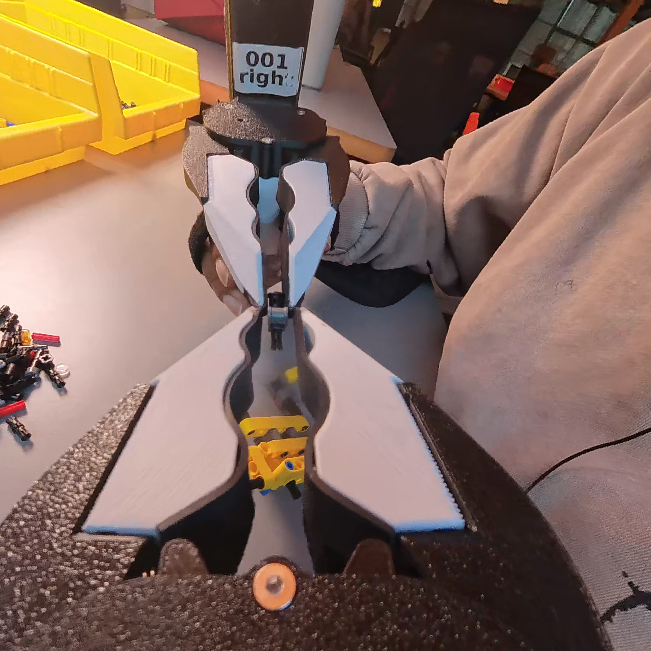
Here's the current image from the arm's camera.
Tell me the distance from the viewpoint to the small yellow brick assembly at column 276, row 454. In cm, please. Approx. 19.2 centimetres
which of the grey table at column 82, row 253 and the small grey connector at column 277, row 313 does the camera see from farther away The grey table
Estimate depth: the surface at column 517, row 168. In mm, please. Approx. 360 millimetres
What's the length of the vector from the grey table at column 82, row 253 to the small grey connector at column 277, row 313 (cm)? Approx. 24.5 centimetres
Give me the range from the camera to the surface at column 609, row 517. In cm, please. Approx. 18.5 centimetres
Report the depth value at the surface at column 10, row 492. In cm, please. Approx. 15.7 centimetres
